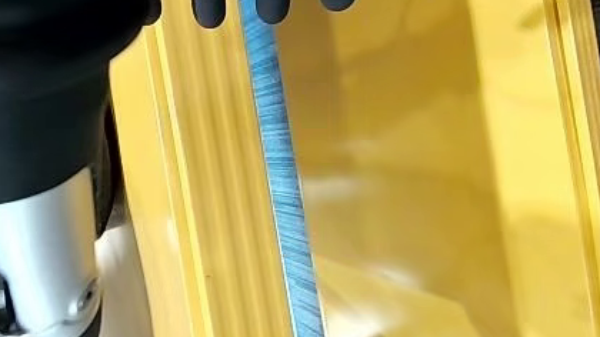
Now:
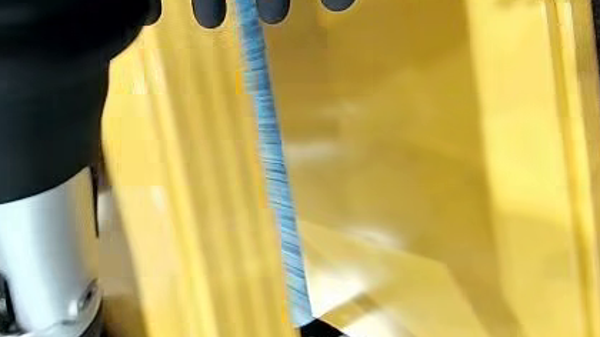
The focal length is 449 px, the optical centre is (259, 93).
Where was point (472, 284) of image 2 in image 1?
[490, 326]
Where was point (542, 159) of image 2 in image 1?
[557, 197]
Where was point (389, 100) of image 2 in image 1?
[404, 136]
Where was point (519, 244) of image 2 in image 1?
[536, 285]
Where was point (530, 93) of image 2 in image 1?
[543, 131]
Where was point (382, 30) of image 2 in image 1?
[397, 67]
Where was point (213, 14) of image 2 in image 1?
on the gripper
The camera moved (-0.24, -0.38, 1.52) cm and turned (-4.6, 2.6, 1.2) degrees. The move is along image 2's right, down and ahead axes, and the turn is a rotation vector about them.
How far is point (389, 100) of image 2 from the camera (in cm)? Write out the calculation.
Match in image 1: (404, 136)
Lens distortion: small
Corrected for the turn = (404, 136) rotated by (4.6, -2.6, -1.2) degrees = (382, 97)
Disparity in x = 382 − 389 = -7 px, too small to triangulate
Depth ≈ 44.5 cm
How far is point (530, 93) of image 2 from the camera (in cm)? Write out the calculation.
Match in image 1: (543, 131)
Lens distortion: small
Corrected for the turn = (543, 131) rotated by (4.6, -2.6, -1.2) degrees = (515, 89)
Disparity in x = 515 − 530 = -15 px
Pixels from centre = 515 − 259 = 256 px
Depth = (focal length × move right − pixels from centre × move ahead) ÷ disparity = (449 × (-0.24) − 256 × 1.52) ÷ (-15) = (-107.76 − 389.12) ÷ (-15) = -496.88 ÷ (-15) = 33.1 cm
